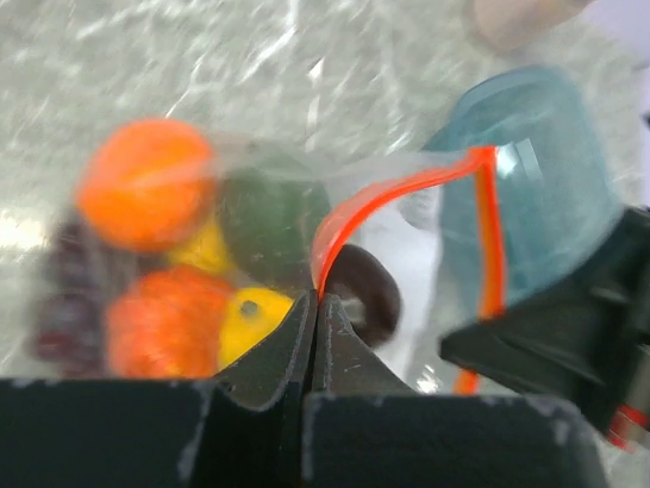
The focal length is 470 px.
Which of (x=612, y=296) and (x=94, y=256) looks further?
(x=94, y=256)

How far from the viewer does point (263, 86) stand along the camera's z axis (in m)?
0.411

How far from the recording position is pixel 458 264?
503 millimetres

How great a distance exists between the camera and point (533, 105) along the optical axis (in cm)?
55.6

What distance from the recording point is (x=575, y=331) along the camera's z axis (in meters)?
0.215

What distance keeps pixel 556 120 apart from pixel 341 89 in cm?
32.6

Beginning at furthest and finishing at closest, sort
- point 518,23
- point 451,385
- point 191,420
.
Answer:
point 518,23 > point 451,385 > point 191,420

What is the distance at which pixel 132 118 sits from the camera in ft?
1.158

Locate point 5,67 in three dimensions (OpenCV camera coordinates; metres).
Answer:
(-0.213, -0.118, 0.316)

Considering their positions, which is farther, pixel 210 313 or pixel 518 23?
pixel 518 23

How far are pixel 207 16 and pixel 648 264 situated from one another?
369mm

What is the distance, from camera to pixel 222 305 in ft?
0.855

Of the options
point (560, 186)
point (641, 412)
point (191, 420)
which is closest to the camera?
point (191, 420)

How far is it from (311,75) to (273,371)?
0.397 metres

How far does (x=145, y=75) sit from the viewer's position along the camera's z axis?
361 millimetres

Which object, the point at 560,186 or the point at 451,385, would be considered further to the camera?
the point at 560,186

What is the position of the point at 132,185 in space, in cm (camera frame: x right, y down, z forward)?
(-11.1, -3.4, 27.1)

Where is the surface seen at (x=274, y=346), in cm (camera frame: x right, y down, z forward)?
(-1.1, 2.2, 9.8)

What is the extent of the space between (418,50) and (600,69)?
38.8 cm

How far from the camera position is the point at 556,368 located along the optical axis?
22.2cm

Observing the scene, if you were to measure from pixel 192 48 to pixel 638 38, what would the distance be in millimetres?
739

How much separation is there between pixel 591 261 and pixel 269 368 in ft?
0.619

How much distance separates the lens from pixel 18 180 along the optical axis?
312 millimetres
